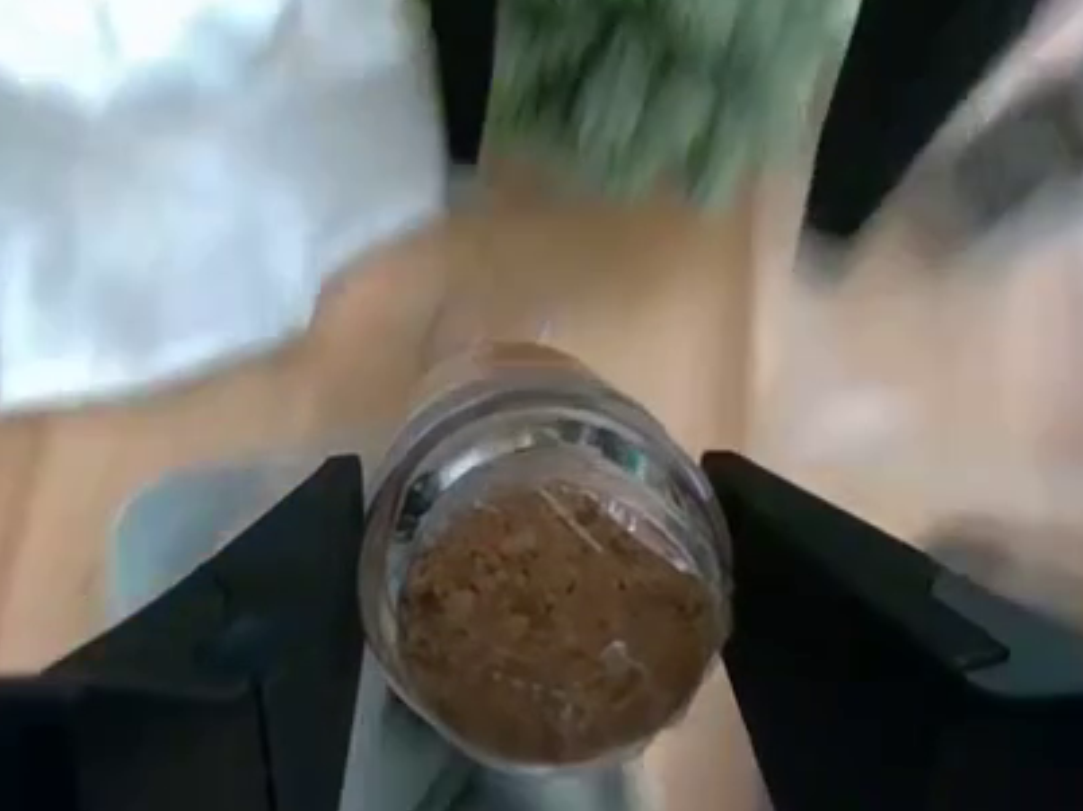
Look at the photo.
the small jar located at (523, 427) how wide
About 3.8 cm.
